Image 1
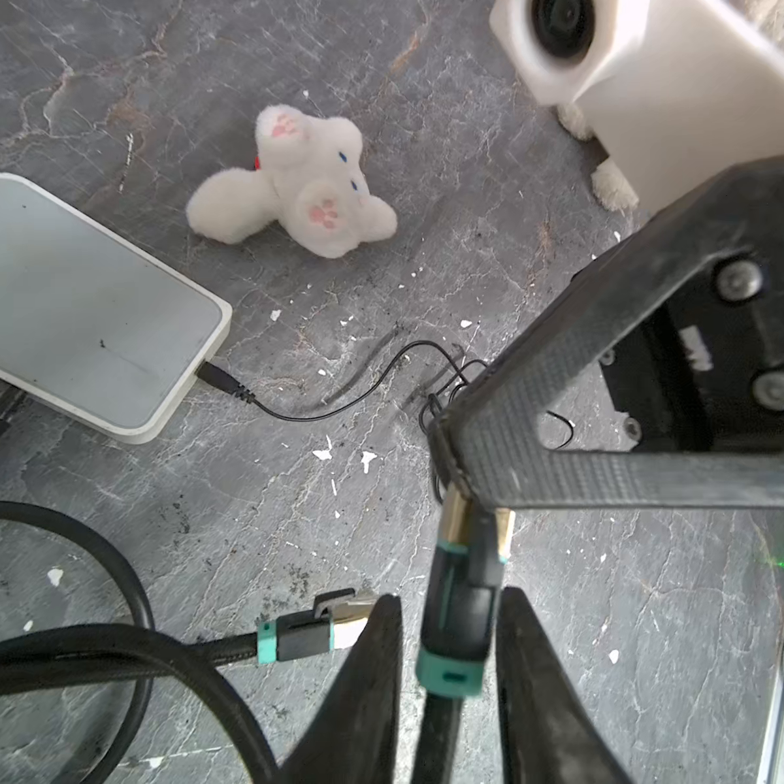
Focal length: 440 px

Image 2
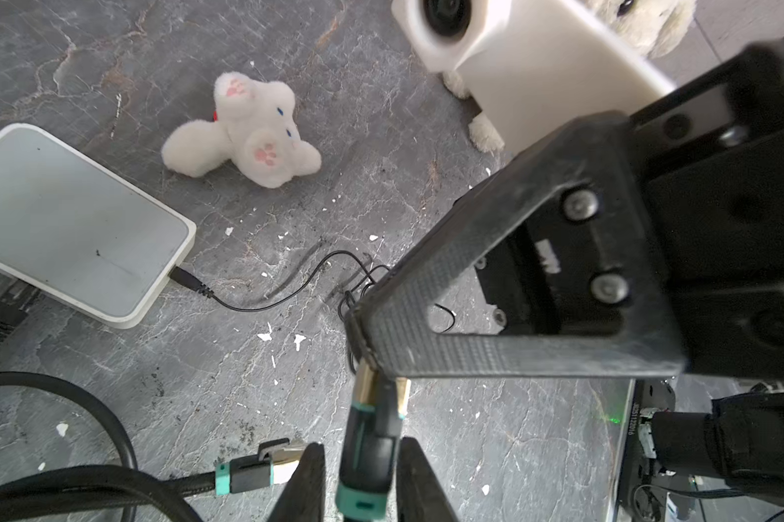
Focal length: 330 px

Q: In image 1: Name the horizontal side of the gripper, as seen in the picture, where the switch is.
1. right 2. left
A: 2. left
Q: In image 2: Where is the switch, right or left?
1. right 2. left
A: 2. left
